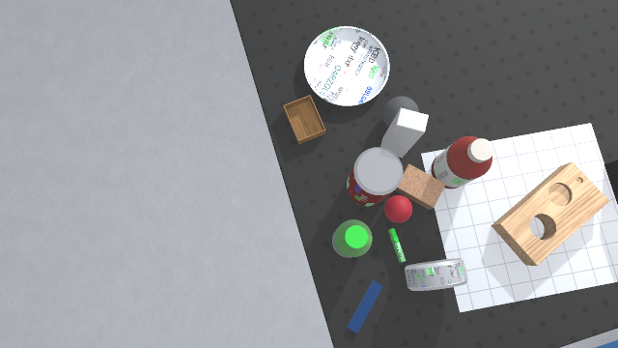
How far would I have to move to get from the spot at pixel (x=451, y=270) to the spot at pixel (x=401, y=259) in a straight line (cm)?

about 8.6 cm

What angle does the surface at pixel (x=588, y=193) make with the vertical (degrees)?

about 90 degrees

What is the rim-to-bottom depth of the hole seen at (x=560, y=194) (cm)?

about 0.8 cm

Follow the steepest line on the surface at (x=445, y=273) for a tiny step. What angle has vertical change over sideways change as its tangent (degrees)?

about 3 degrees

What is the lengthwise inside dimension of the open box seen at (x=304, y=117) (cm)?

about 6.2 cm

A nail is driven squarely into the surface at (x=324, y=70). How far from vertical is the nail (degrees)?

about 0 degrees

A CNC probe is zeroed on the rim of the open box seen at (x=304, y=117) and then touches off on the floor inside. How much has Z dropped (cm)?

about 1.9 cm

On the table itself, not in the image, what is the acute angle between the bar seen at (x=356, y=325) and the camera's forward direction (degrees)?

about 31 degrees

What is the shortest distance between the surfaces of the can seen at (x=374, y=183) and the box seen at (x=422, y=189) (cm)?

about 0.9 cm

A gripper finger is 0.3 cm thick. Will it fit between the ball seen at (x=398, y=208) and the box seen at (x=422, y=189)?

yes

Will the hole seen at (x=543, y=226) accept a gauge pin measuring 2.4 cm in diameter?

yes

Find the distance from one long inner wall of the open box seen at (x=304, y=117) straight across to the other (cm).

about 4.5 cm

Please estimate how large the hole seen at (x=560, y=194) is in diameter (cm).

about 3.6 cm

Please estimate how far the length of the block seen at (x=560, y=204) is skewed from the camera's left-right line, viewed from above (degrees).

about 38 degrees

